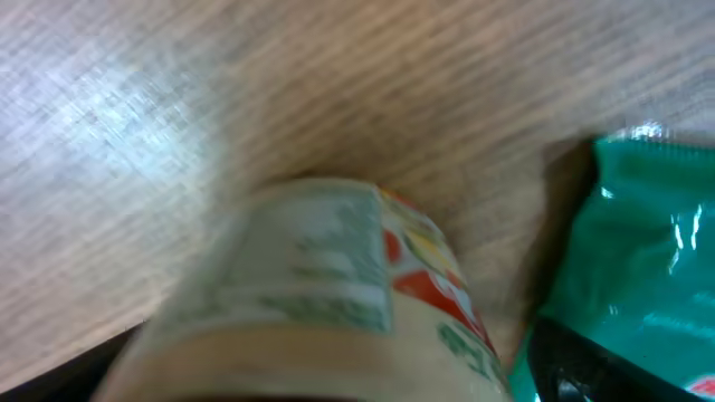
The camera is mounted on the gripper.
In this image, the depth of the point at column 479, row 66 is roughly 7.8 cm.
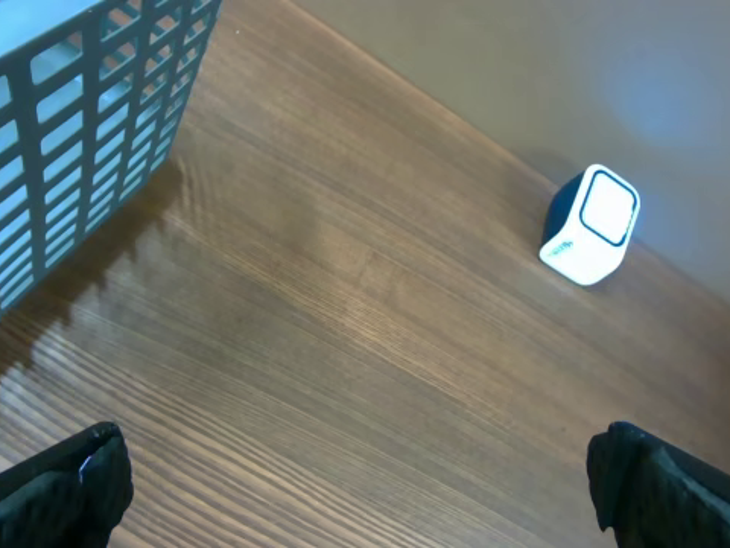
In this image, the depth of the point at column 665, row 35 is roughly 52.6 cm.
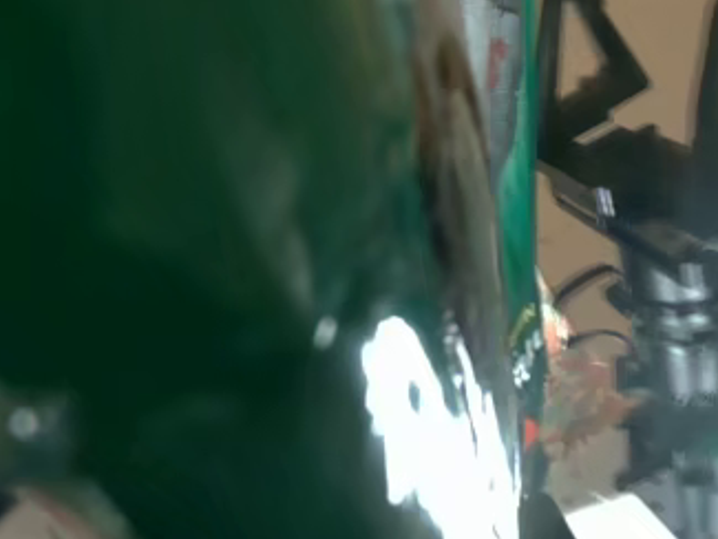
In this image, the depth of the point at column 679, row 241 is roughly 26.5 cm.
